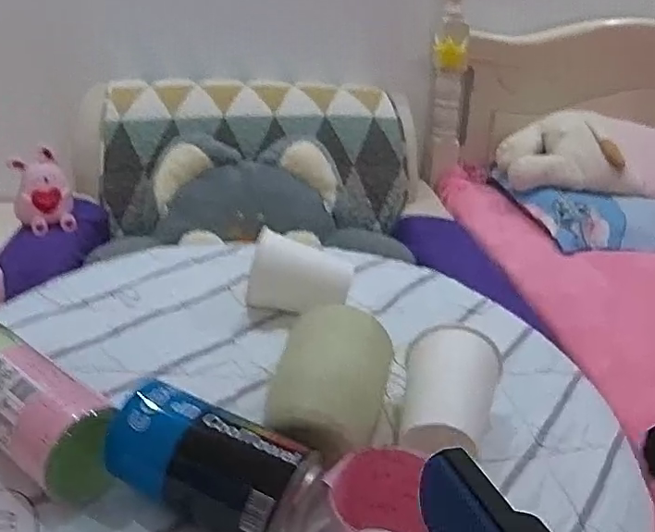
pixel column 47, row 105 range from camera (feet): 4.1
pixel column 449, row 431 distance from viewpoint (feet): 1.1
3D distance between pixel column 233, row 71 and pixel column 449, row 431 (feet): 3.7
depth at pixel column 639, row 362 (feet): 2.5
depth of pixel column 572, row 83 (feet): 4.5
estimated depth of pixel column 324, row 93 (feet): 4.1
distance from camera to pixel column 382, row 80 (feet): 4.4
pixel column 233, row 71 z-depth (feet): 4.2
